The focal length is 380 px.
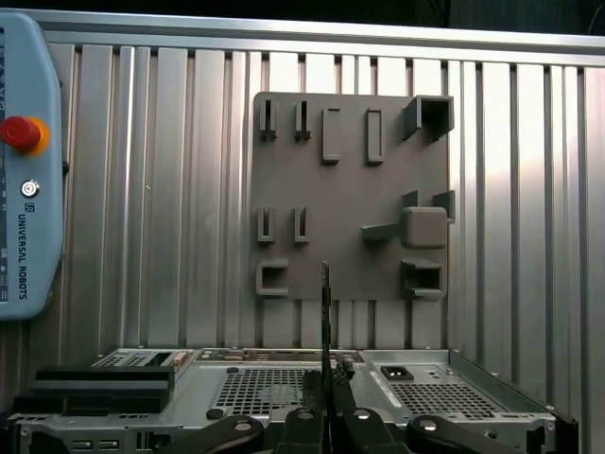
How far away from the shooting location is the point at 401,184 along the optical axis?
0.393 m

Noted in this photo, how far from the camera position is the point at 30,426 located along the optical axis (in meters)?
0.218

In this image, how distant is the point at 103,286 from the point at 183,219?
107 mm

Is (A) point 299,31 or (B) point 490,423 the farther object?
(A) point 299,31

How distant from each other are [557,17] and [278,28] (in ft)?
4.406

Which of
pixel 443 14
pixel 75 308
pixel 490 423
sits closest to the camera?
pixel 490 423

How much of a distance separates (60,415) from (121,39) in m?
0.359

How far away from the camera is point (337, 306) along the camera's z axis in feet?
1.267

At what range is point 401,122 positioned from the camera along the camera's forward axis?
15.59 inches

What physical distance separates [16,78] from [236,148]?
0.697 ft

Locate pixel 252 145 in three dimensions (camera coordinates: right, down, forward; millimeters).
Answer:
(-50, -91, 391)

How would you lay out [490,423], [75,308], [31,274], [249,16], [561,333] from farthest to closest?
[249,16] > [561,333] > [75,308] > [31,274] > [490,423]

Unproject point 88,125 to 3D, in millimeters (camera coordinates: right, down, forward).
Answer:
(-221, -111, 386)

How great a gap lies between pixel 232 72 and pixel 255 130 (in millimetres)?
71

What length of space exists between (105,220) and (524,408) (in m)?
0.404

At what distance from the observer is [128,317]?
38.3cm

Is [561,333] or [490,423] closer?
[490,423]

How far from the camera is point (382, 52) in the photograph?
40.6cm

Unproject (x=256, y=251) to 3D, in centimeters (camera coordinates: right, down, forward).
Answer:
(-4.6, 2.0, 39.0)

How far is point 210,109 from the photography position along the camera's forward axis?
0.394 m

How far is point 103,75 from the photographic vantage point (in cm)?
38.9

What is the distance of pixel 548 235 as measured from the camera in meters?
0.408
